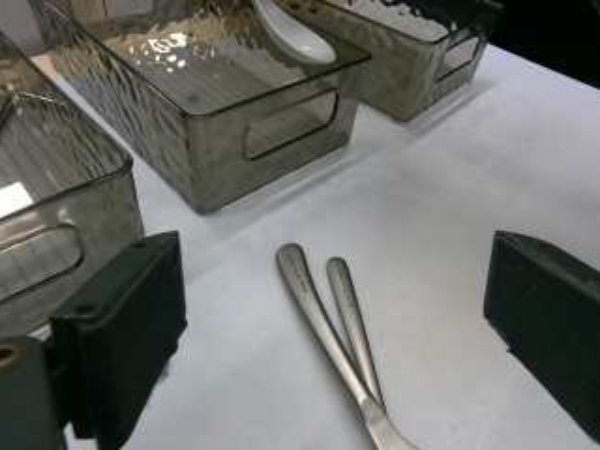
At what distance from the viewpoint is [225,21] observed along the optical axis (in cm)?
40.3

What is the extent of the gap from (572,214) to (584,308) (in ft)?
0.97

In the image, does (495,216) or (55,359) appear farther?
(495,216)

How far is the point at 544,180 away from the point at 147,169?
32.1 centimetres

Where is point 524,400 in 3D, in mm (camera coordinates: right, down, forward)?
(116, 91, 208)

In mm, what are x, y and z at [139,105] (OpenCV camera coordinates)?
(-103, -77, 262)

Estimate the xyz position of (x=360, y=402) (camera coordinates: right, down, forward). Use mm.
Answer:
(29, 84, 192)

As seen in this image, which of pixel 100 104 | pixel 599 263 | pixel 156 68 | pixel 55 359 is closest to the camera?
pixel 55 359

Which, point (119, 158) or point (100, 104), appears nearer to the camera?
point (119, 158)

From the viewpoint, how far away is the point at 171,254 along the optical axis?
0.293ft

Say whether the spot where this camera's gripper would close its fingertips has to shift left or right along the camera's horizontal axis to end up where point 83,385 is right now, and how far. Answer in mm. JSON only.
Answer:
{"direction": "left", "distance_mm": 45}

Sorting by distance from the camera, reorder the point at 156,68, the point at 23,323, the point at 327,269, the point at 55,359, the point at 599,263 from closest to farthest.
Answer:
the point at 55,359, the point at 23,323, the point at 327,269, the point at 599,263, the point at 156,68

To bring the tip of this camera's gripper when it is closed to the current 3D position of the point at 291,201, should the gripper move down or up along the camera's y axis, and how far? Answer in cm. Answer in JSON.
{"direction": "up", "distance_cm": 2.4}

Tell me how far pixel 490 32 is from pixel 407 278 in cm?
30.2

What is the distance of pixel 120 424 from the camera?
2.66 inches

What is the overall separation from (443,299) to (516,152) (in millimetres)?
194

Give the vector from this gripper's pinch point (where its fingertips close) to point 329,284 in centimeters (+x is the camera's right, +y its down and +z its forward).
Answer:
(0.7, 2.8, 13.4)

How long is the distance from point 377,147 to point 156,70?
0.23m

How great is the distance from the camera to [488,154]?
357 millimetres

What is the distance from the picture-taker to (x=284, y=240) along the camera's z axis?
0.27 m

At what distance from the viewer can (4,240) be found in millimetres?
163

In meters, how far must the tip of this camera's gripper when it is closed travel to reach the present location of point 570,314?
0.06

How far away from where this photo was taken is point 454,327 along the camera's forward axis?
23.4 cm

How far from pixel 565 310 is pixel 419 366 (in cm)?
15.5

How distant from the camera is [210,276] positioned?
0.24m

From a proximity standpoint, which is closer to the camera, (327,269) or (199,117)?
(199,117)

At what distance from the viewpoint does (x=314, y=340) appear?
0.722ft
